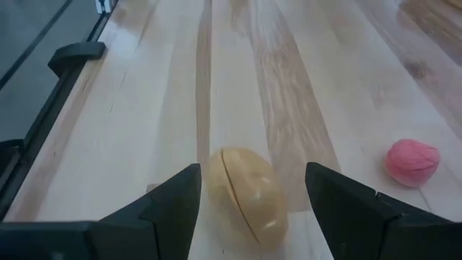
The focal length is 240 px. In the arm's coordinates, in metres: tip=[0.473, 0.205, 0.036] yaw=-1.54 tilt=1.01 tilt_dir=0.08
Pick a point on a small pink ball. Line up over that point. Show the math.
Small pink ball: at (413, 157)
Where the gripper would land: (254, 182)
Offset right in the picture: about 0.097 m
Offset up in the picture: about 0.021 m
Picture right, in the arm's axes = (cos(yaw), sin(yaw)) = (cos(-1.54), sin(-1.54)) = (0.031, -1.000)
Picture up, in the arm's axes = (-sin(yaw), cos(yaw)) = (1.000, 0.031)
Move = offset right * picture right + offset up * picture up = 0.097 * (0.031, -1.000) + 0.021 * (1.000, 0.031) = (0.024, -0.096) m
Target = tip + move = (0.473, 0.205) + (0.024, -0.096) = (0.497, 0.109) m
Distance to move = sqrt(0.024^2 + (-0.096)^2) = 0.099 m
Lined up to begin with (within 0.02 m)? 0.099 >= 0.02, so no
